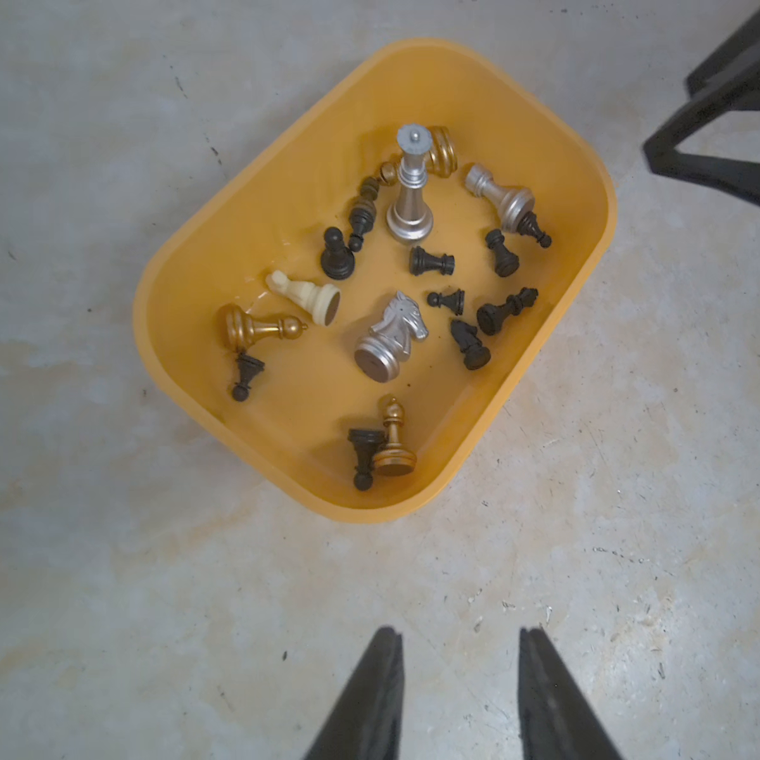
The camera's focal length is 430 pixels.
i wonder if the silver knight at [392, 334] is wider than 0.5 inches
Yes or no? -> yes
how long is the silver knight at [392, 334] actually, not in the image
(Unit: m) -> 0.052
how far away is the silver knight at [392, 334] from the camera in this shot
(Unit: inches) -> 9.8
